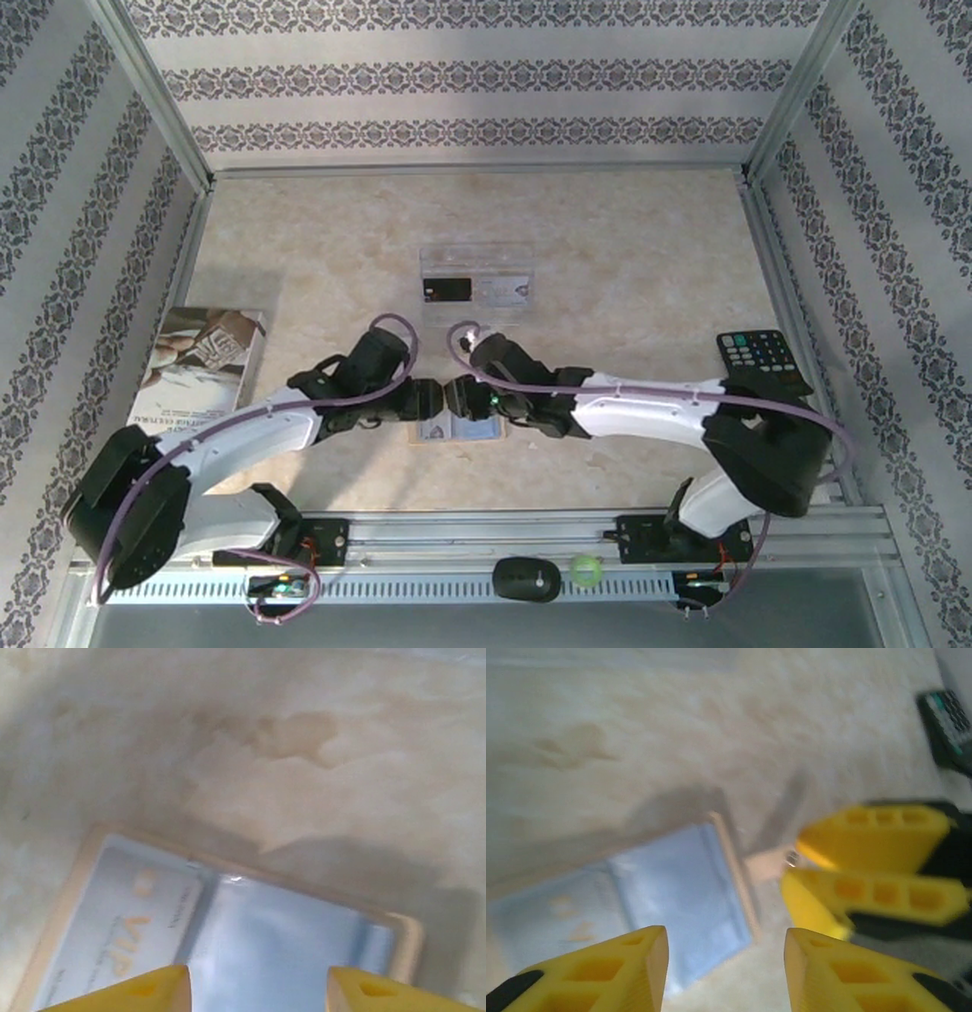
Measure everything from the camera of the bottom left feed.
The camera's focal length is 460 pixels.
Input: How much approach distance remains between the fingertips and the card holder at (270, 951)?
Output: Approximately 7.0 cm.
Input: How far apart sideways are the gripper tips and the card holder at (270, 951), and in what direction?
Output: It comes to 0.5 cm to the right.
